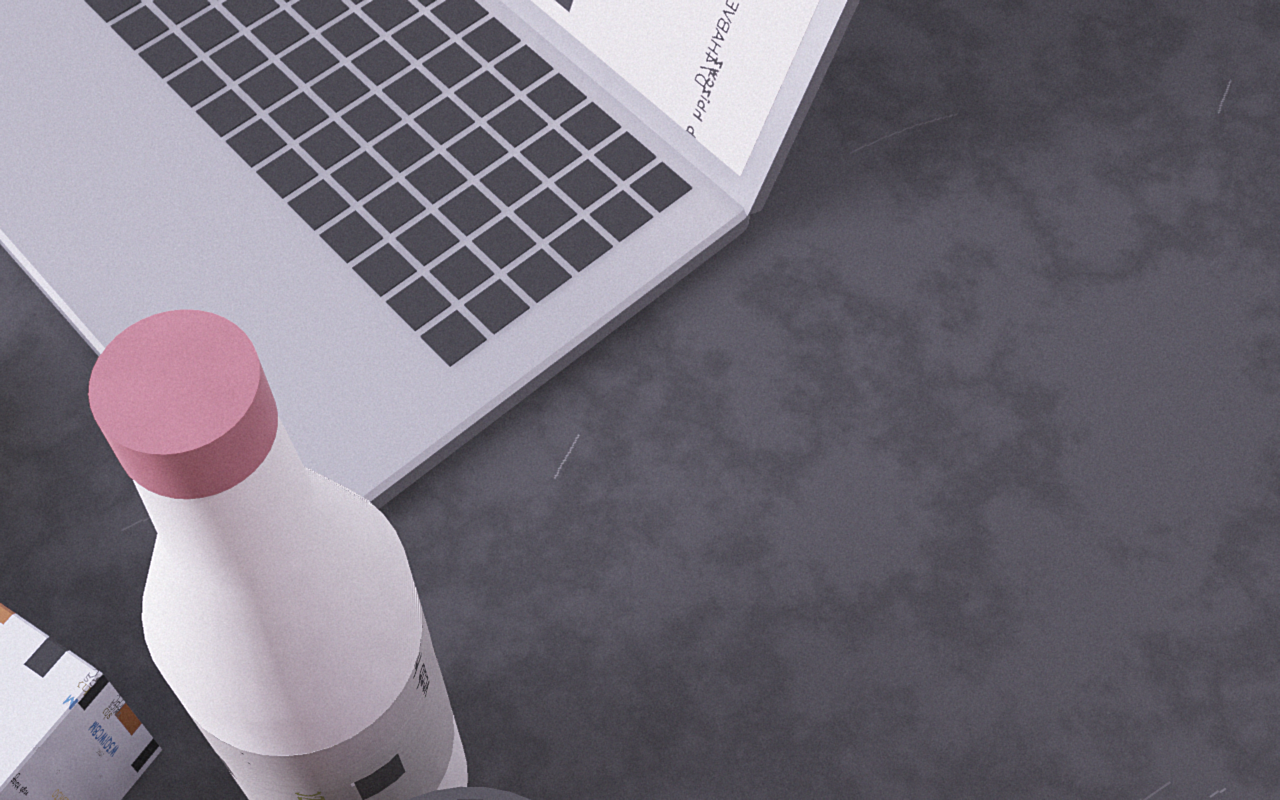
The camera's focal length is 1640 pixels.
The bottle @ [270, 579] lies at roughly 330 mm from the camera.
Point [322, 675] lies at roughly 351 mm from the camera.
Point [598, 171] lies at roughly 590 mm from the camera.
Point [174, 720] lies at roughly 500 mm from the camera.
Point [158, 465] lies at roughly 287 mm from the camera.
Point [681, 667] lies at roughly 508 mm from the camera.
Comparing point [429, 715] with point [986, 654], the nearer to the camera is point [429, 715].
